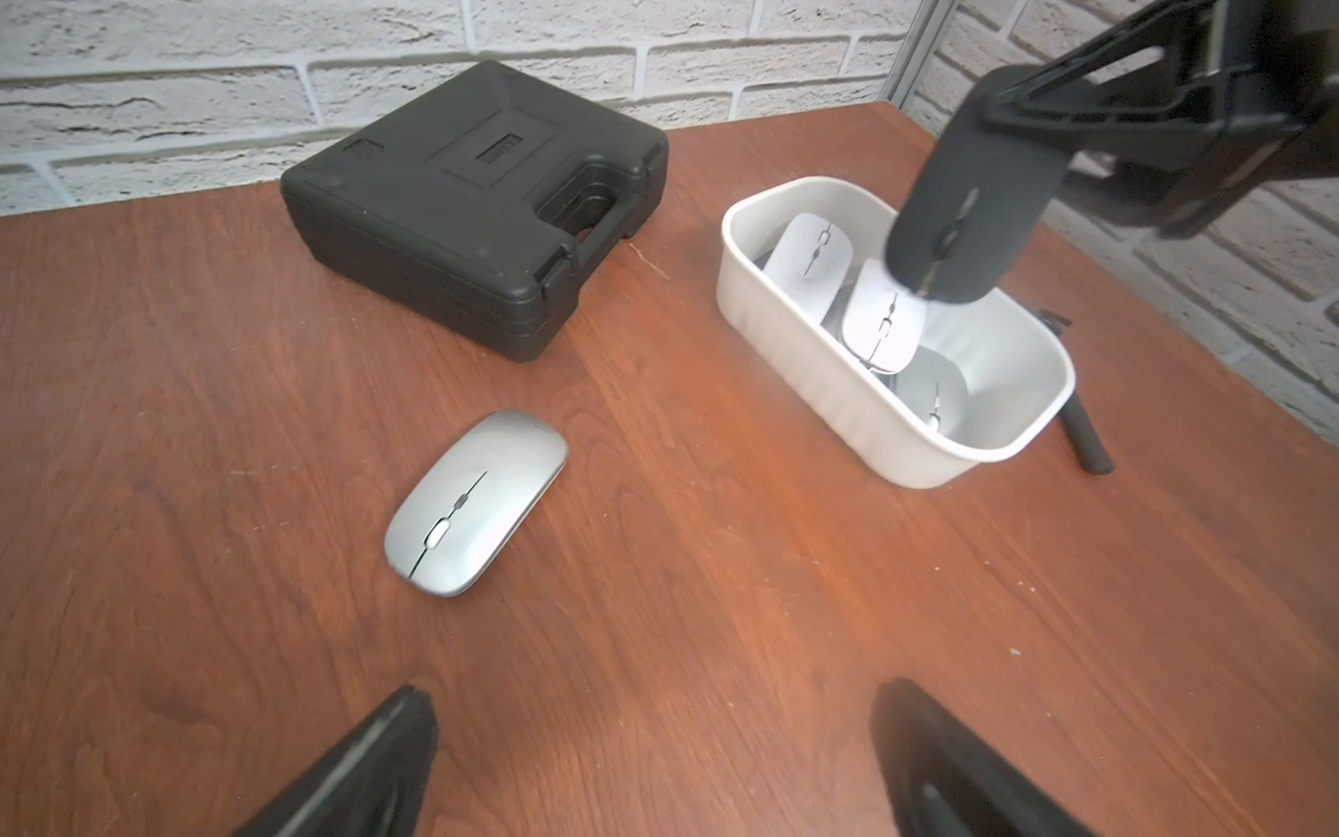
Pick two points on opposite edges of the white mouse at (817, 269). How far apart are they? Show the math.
Actual size: about 5.8 cm
Edge pixels: (776, 246), (842, 284)
Size in the image = sqrt((842 - 776)^2 + (284 - 246)^2) = 76 px
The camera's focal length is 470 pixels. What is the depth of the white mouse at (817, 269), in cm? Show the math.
Depth = focal length * actual size / size in the image = 470 * 5.8 / 76 = 35.9 cm
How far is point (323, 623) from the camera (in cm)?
23.2
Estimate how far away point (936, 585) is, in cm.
29.5
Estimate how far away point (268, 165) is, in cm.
40.2
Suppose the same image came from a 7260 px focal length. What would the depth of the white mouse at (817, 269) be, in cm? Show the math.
Depth = focal length * actual size / size in the image = 7260 * 5.8 / 76 = 554.1 cm
